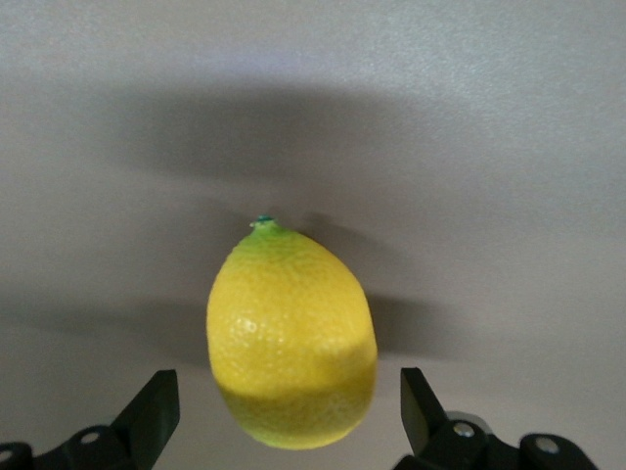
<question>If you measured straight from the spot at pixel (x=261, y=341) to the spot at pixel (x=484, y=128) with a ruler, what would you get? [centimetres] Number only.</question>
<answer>11.2</answer>
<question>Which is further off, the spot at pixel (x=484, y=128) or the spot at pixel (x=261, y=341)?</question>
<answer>spot at pixel (x=484, y=128)</answer>
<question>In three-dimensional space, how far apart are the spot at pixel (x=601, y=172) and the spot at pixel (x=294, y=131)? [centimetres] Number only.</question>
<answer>12.0</answer>
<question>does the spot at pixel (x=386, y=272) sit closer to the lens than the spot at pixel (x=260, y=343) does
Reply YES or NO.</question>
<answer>NO.</answer>
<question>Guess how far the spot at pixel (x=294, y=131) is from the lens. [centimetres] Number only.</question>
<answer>14.9</answer>
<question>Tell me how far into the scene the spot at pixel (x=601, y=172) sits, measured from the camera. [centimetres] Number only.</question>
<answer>14.5</answer>
